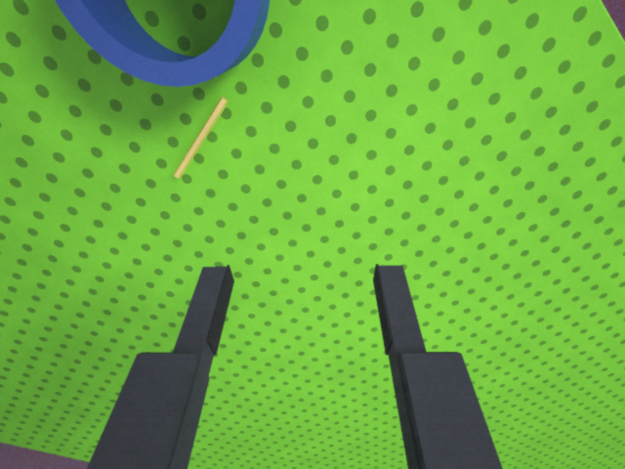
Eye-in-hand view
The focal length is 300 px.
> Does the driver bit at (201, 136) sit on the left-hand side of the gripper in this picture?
Yes.
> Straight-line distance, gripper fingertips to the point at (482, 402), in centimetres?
That's about 44.6 cm.
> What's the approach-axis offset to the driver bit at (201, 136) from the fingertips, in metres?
0.108 m ahead.
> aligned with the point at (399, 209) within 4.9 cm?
No.
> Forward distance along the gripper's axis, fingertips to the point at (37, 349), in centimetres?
Roughly 6.0 cm.
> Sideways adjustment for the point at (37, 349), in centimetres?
Around 31.0 cm to the left.
